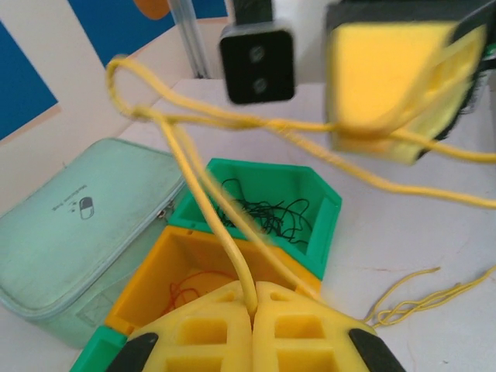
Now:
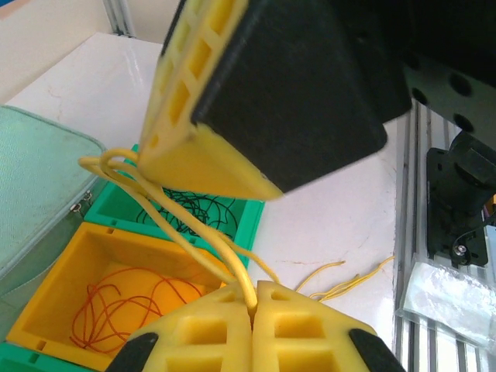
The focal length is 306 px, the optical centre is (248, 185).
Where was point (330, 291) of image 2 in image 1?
[424, 300]
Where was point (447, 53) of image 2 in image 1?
moved
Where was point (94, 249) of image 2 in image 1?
[177, 251]
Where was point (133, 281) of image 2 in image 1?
[212, 286]
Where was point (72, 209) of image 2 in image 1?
[158, 215]
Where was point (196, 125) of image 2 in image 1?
moved
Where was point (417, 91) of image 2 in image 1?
moved
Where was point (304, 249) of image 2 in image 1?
[389, 255]
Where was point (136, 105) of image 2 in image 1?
[214, 132]
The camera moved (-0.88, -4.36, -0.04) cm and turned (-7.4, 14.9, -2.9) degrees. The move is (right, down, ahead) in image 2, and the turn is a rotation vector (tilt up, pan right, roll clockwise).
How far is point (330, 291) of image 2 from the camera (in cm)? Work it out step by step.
In image 1: (424, 300)
Lens distortion: small
Corrected for the turn = (424, 300) rotated by (7.4, -14.9, 2.9) degrees = (322, 253)
Parallax in y = 253 − 291 = -38 px
Pixels from centre = 253 − 185 = 68 px
Depth = (focal length × move down − pixels from centre × move ahead) ÷ parallax = (306 × (-4.36) − 68 × (-0.04)) ÷ (-38) = (-1334.16 − (-2.72)) ÷ (-38) = -1331.44 ÷ (-38) = 35.0 cm
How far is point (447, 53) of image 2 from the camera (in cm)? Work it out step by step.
In image 1: it moved, so can't triangulate
Estimated depth ≈ 6.9 cm
